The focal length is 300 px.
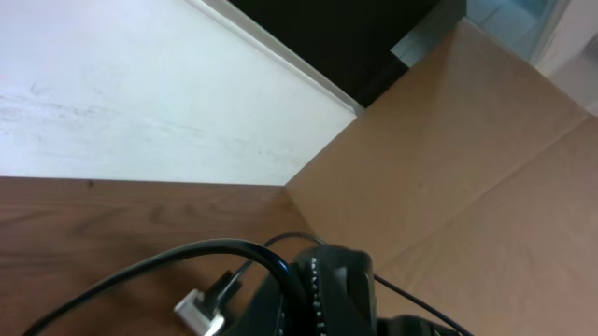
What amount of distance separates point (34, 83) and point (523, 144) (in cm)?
98.0

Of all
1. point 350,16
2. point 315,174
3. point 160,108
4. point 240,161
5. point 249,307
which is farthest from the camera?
point 315,174

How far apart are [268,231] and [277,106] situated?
0.342 metres

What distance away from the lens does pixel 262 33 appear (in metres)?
0.546

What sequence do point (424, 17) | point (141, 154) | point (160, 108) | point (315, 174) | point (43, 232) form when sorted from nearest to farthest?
1. point (43, 232)
2. point (160, 108)
3. point (141, 154)
4. point (424, 17)
5. point (315, 174)

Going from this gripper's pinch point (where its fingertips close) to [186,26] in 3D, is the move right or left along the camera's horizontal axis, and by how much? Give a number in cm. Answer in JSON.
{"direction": "left", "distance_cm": 15.9}

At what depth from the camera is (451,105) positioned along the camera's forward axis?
855 millimetres

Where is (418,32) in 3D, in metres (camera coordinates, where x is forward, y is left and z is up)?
(0.922, -0.357, 0.416)

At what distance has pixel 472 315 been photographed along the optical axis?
0.793 m

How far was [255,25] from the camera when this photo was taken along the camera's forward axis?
0.529 meters

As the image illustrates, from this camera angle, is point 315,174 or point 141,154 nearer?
point 141,154

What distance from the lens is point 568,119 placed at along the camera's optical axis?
0.731 metres

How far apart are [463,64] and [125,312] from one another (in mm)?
962

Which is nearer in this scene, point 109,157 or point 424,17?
point 109,157

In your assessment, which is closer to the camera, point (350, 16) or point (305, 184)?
point (350, 16)

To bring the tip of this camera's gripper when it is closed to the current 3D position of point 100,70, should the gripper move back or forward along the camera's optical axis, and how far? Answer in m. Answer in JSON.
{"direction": "forward", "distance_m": 0.299}

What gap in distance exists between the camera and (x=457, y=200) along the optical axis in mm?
832

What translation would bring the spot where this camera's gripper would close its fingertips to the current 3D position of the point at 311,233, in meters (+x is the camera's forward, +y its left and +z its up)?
(0.913, -0.035, -0.184)

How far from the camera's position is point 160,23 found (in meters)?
0.395

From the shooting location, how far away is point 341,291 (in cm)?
7.2

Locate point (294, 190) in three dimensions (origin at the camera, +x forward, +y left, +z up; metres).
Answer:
(1.080, 0.023, -0.081)

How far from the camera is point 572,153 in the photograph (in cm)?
72.3

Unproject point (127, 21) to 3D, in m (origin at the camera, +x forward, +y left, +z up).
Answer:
(0.369, 0.213, 0.181)

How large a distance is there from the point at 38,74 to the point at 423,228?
2.899ft

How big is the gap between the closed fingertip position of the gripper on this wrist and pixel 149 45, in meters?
0.425

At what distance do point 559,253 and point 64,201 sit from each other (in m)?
1.029

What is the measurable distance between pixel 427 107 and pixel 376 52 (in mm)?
220
